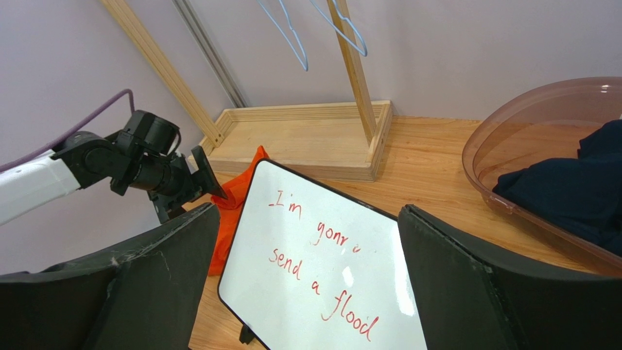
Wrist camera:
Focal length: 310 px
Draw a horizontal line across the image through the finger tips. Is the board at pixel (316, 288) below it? Yes.
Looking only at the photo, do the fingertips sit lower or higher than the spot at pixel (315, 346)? Higher.
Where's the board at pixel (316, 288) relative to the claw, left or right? Right.
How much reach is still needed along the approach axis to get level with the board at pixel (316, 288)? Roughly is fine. 9 centimetres.
